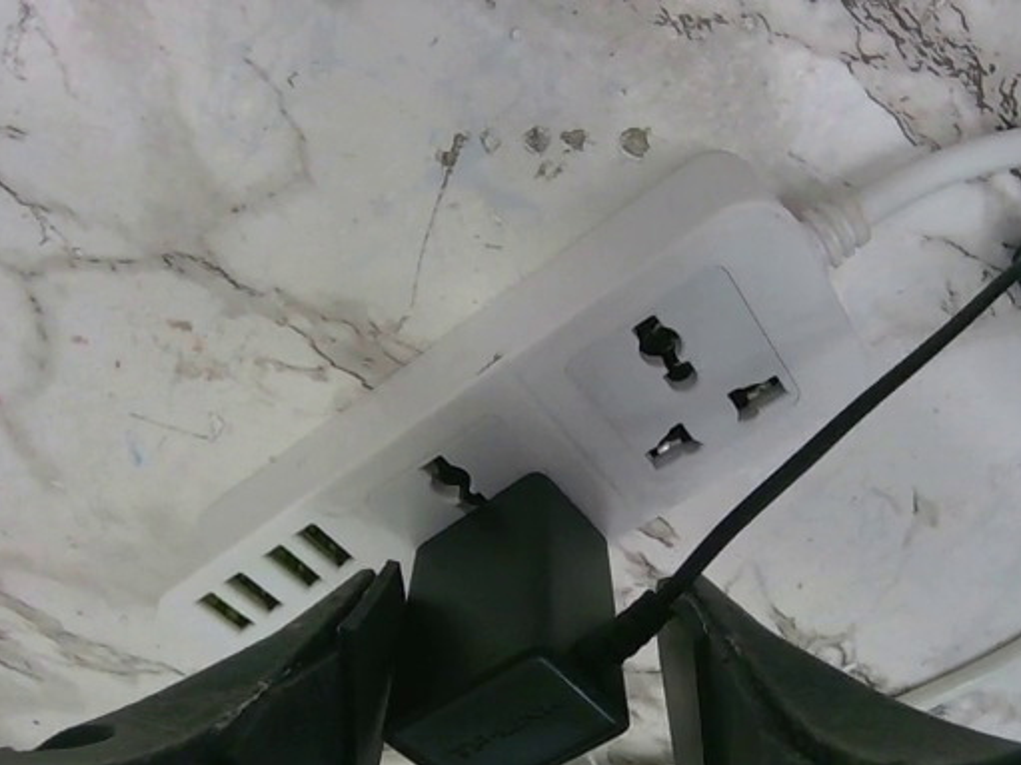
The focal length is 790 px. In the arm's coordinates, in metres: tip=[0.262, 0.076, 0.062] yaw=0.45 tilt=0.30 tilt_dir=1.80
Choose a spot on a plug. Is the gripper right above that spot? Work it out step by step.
Plug: pixel (500, 700)
Going straight down, the gripper lands at: (534, 587)
Gap right in the picture ≈ -0.006 m
Gap up in the picture ≈ 0.002 m
Picture right, in the arm's axes = (cos(yaw), sin(yaw)) = (cos(0.45), sin(0.45)) = (0.900, 0.435)
Picture up, in the arm's axes = (-sin(yaw), cos(yaw)) = (-0.435, 0.900)
Move = gap right · picture right + gap up · picture up = -0.006 · (0.900, 0.435) + 0.002 · (-0.435, 0.900) = (-0.006, -0.001) m
Goal = tip + move = (0.262, 0.076) + (-0.006, -0.001) = (0.256, 0.075) m
Length of the move = √((-0.006)² + (-0.001)²) = 0.006 m
Lined up (within 0.02 m)? 0.006 < 0.02, so yes
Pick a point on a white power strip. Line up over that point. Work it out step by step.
White power strip: pixel (682, 344)
Going straight down, the gripper lands at: (534, 587)
Gap right in the picture ≈ 0.030 m
Gap up in the picture ≈ 0.040 m
Picture right, in the arm's axes = (cos(yaw), sin(yaw)) = (cos(0.45), sin(0.45)) = (0.900, 0.435)
Picture up, in the arm's axes = (-sin(yaw), cos(yaw)) = (-0.435, 0.900)
Move = gap right · picture right + gap up · picture up = 0.030 · (0.900, 0.435) + 0.040 · (-0.435, 0.900) = (0.010, 0.049) m
Goal = tip + move = (0.262, 0.076) + (0.010, 0.049) = (0.272, 0.125) m
Length of the move = √(0.010² + 0.049²) = 0.050 m
Already lined up (within 0.02 m)? 0.050 ≥ 0.02, so no
